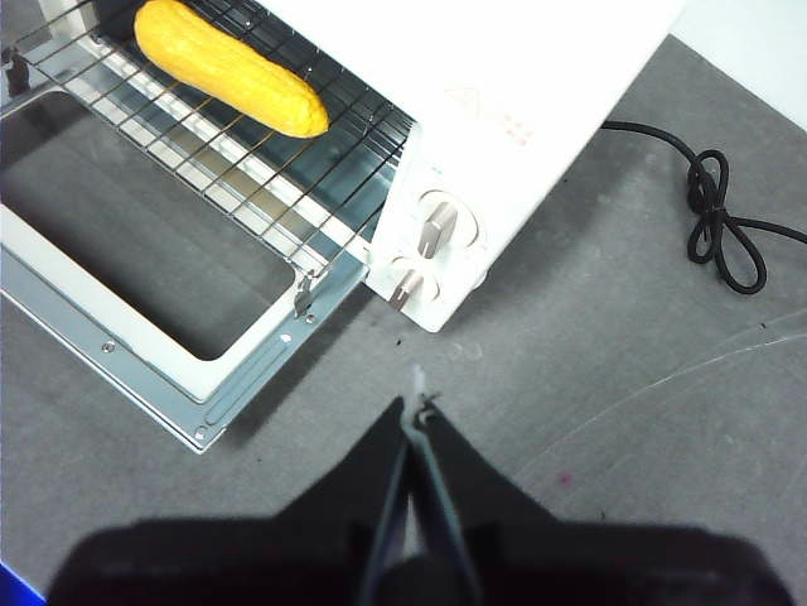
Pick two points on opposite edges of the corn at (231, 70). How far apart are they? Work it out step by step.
Physical size ≈ 3.9 cm
Edges: (215, 97), (248, 45)
Apparent size = sqrt((248 - 215)^2 + (97 - 45)^2) = 62 px
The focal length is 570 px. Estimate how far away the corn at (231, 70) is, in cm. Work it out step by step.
Distance from the camera = focal length * physical size / apparent size = 570 * 3.9 / 62 = 35.9 cm
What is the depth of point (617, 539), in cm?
5.6
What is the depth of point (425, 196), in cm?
30.0
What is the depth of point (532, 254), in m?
0.496
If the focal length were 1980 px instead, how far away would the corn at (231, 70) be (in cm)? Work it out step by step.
Distance from the camera = focal length * physical size / apparent size = 1980 * 3.9 / 62 = 124.5 cm
